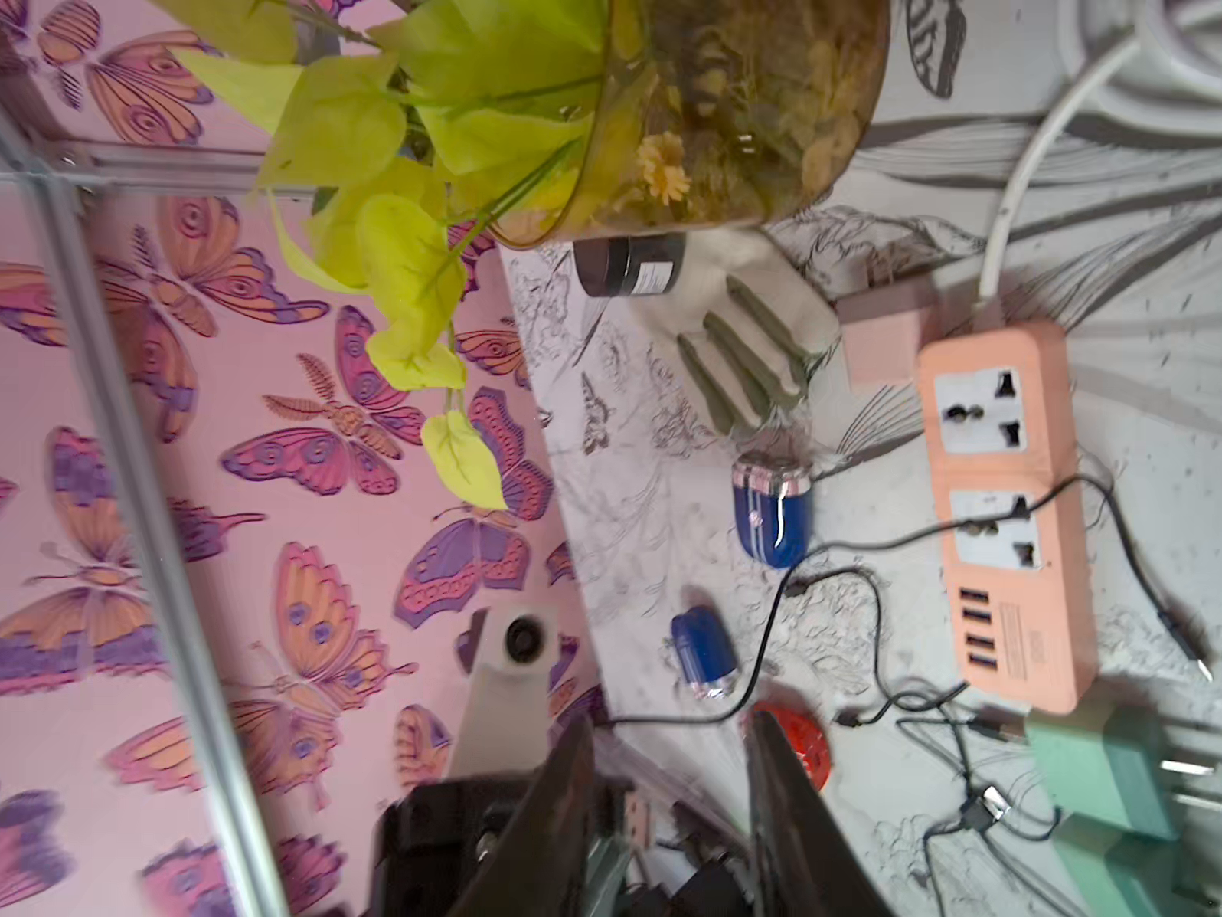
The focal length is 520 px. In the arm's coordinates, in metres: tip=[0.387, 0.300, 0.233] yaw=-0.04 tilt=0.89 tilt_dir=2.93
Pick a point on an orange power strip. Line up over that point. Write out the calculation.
Orange power strip: at (994, 510)
Where the gripper would land: (1039, 482)
Error right in the picture ≈ -0.013 m
Error up in the picture ≈ -0.017 m
Picture right, in the arm's axes = (cos(yaw), sin(yaw)) = (cos(-0.04), sin(-0.04)) = (0.999, -0.040)
Picture up, in the arm's axes = (-sin(yaw), cos(yaw)) = (0.040, 0.999)
Move = error right × picture right + error up × picture up = -0.013 × (0.999, -0.040) + (-0.017) × (0.040, 0.999) = (-0.014, -0.016) m
New position = tip + move = (0.387, 0.300) + (-0.014, -0.016) = (0.373, 0.284) m
Distance to move = √((-0.014)² + (-0.016)²) = 0.021 m
Lined up before moving (within 0.02 m)? 0.021 ≥ 0.02, so no
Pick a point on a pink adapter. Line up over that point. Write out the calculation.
Pink adapter: at (883, 342)
Where the gripper would land: (1039, 482)
Error right in the picture ≈ -0.076 m
Error up in the picture ≈ 0.044 m
Picture right, in the arm's axes = (cos(yaw), sin(yaw)) = (cos(-0.04), sin(-0.04)) = (0.999, -0.040)
Picture up, in the arm's axes = (-sin(yaw), cos(yaw)) = (0.040, 0.999)
Move = error right × picture right + error up × picture up = -0.076 × (0.999, -0.040) + 0.044 × (0.040, 0.999) = (-0.074, 0.047) m
New position = tip + move = (0.387, 0.300) + (-0.074, 0.047) = (0.313, 0.347) m
Distance to move = √((-0.074)² + 0.047²) = 0.088 m
Lined up before moving (within 0.02 m)? 0.088 ≥ 0.02, so no
